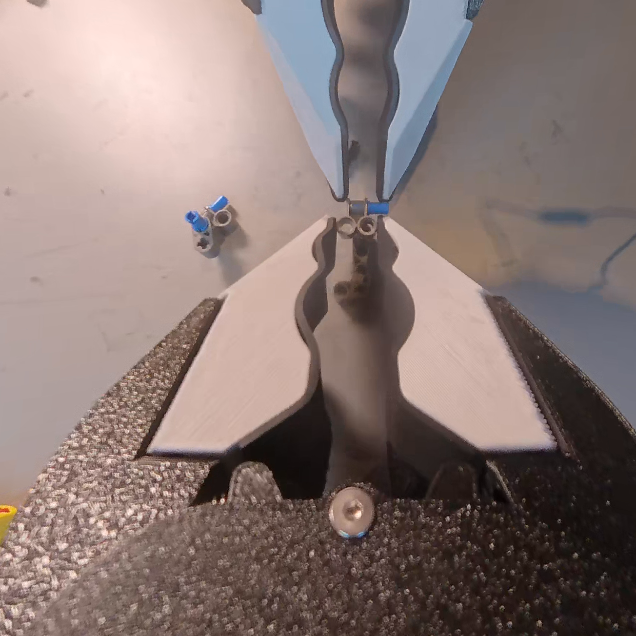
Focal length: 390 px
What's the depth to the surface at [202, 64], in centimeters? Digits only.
18.8
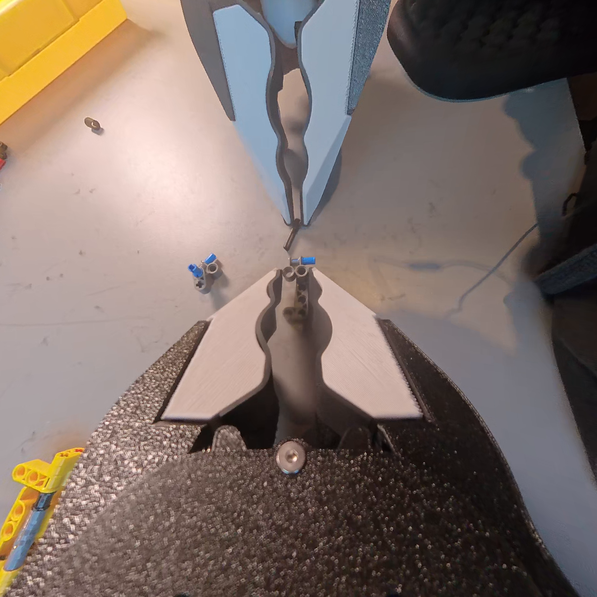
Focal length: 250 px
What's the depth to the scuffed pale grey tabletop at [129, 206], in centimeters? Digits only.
19.0
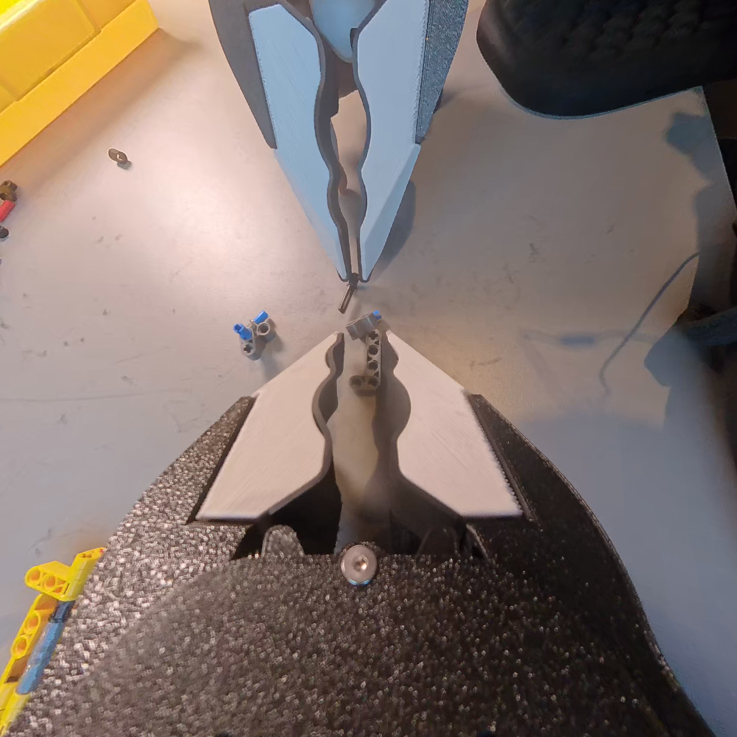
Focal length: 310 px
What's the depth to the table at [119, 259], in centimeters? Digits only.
19.5
